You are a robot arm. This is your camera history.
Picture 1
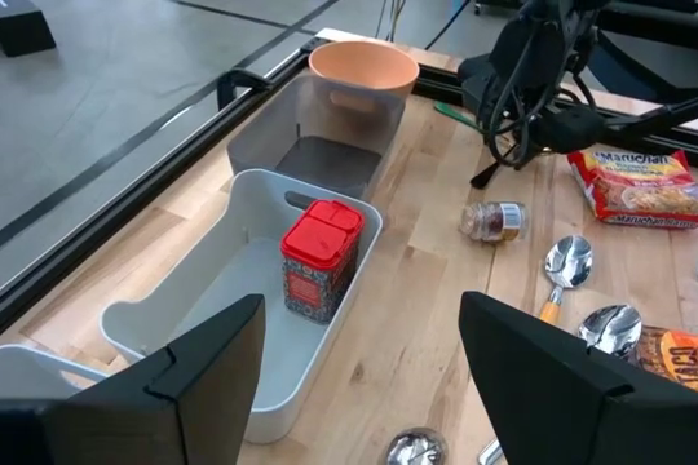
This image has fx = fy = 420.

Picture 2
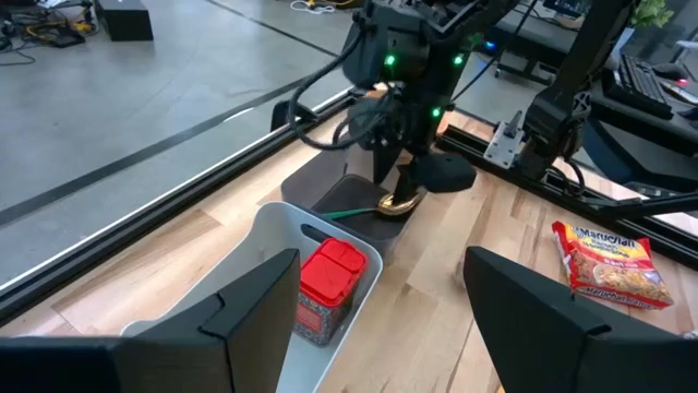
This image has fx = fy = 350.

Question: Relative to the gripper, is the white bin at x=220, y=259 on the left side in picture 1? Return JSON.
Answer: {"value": true}

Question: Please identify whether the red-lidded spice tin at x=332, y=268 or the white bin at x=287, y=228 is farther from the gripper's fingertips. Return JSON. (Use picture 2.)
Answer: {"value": "white bin"}

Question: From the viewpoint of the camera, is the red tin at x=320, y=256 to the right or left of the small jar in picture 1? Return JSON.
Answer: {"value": "left"}

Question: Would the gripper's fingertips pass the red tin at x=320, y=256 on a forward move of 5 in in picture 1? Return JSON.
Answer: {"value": false}

